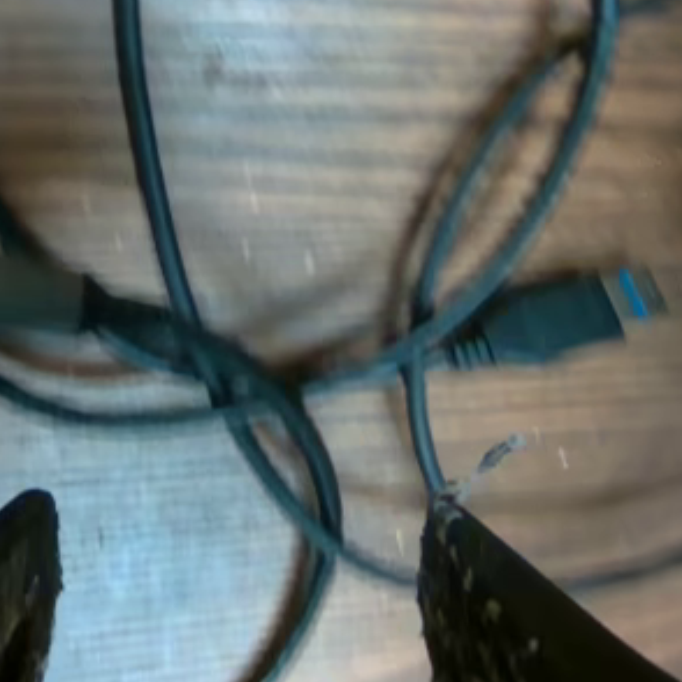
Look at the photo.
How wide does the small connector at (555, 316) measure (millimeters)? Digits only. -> 16
